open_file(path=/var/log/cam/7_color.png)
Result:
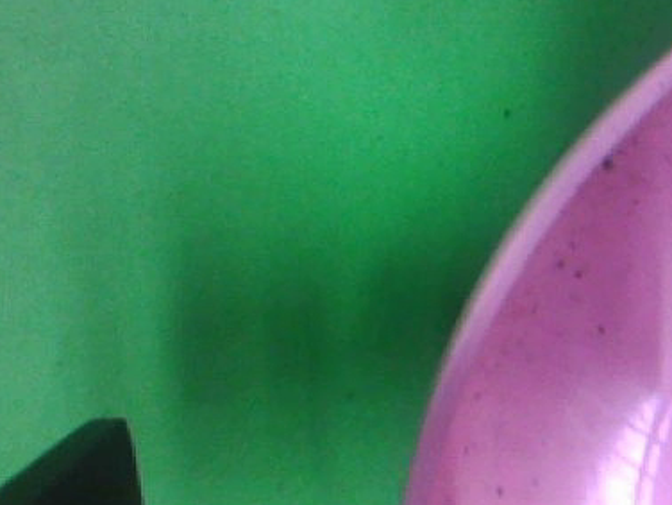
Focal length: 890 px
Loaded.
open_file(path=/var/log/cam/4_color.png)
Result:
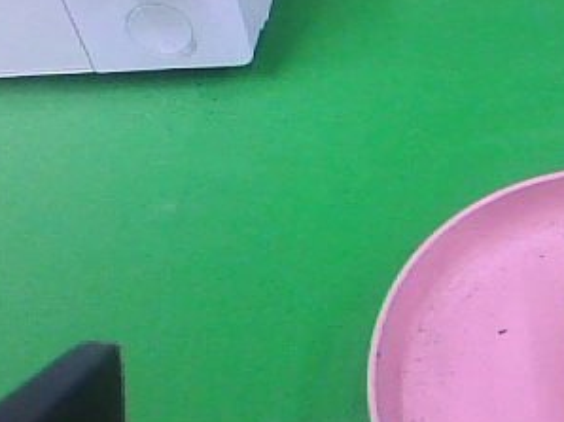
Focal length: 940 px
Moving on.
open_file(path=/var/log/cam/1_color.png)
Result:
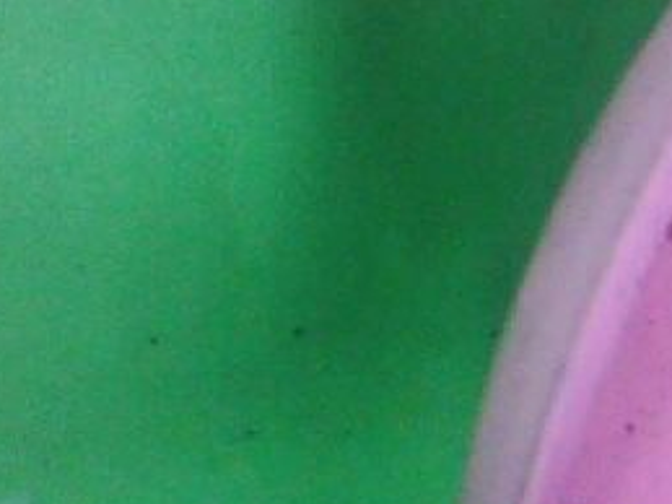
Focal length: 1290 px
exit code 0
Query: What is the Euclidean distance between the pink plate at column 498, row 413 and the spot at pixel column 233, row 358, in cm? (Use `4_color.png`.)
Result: Around 11.9 cm, point to point.
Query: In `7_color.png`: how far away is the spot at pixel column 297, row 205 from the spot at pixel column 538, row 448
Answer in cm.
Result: Roughly 5.3 cm in a straight line.
